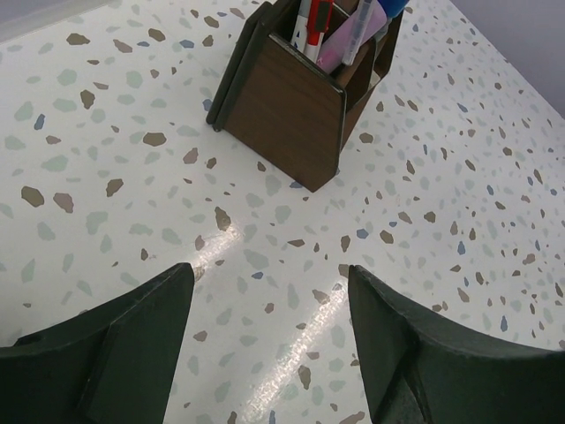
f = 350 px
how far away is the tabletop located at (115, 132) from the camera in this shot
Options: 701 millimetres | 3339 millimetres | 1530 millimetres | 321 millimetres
321 millimetres
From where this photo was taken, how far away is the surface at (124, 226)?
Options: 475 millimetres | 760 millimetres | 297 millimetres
297 millimetres
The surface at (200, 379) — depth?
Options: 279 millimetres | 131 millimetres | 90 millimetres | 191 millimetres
279 millimetres
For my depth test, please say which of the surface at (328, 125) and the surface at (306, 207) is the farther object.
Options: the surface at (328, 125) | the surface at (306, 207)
the surface at (306, 207)
